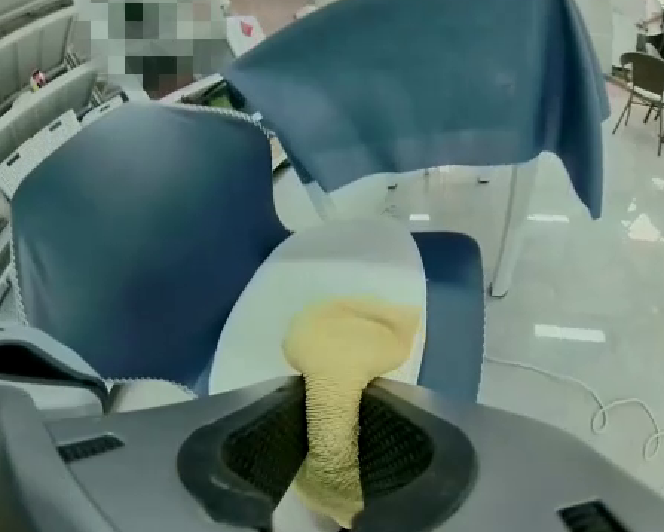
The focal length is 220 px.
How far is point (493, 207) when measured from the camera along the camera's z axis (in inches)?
34.34

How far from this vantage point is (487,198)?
91.9cm

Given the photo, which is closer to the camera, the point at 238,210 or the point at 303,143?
the point at 238,210

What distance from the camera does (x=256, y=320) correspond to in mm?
334

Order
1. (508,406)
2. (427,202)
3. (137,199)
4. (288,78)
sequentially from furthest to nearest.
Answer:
(427,202) > (508,406) > (288,78) > (137,199)

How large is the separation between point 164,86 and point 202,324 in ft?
5.995

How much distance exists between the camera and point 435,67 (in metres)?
0.260

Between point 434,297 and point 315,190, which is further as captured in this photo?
point 315,190

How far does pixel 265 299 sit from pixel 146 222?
0.220 meters

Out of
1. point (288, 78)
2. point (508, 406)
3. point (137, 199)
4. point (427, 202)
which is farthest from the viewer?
point (427, 202)

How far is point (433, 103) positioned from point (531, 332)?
26.10 inches

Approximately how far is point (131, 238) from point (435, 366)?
1.390 feet

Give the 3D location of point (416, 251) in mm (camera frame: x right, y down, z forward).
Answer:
(120, -20, 305)

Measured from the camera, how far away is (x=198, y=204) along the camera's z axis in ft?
1.082

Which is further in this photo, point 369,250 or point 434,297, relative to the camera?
point 369,250

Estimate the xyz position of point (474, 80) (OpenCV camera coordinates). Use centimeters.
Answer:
(22.1, -28.6, 25.3)

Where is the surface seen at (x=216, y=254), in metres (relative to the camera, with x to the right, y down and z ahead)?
(-0.199, -0.019, 0.359)

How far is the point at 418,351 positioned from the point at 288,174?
2104 millimetres

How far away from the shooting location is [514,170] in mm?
352

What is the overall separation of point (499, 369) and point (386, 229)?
531 mm

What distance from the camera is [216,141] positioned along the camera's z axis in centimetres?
32.8

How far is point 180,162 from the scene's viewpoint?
0.301 meters

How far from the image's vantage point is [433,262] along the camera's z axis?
0.303 m
